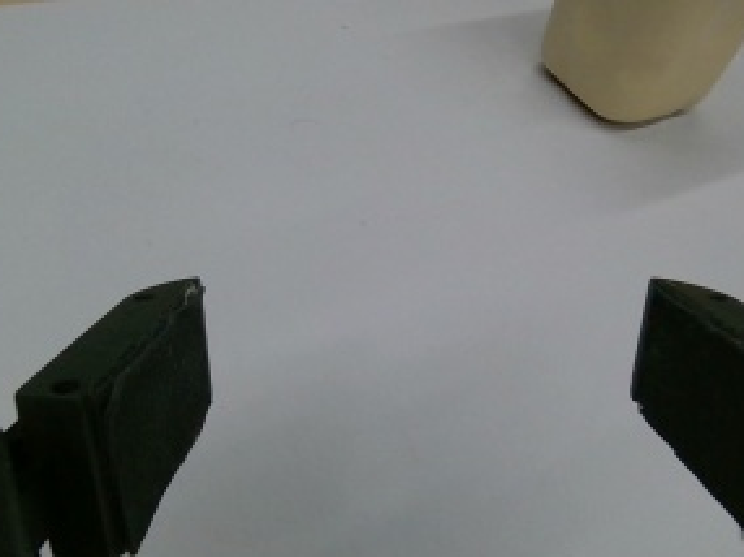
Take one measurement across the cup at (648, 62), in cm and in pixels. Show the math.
True size ≈ 9.8 cm
Opposite edges: (544, 62), (729, 62)
Size in the image = 729 - 544 = 185 px
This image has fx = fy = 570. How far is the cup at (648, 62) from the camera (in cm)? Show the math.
Distance = focal length × true size / size in the image = 570 × 9.8 / 185 = 30.2 cm
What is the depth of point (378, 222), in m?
0.25
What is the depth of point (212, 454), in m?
0.18
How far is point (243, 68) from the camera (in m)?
0.31
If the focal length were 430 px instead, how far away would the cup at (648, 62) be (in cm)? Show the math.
Distance = focal length × true size / size in the image = 430 × 9.8 / 185 = 22.8 cm
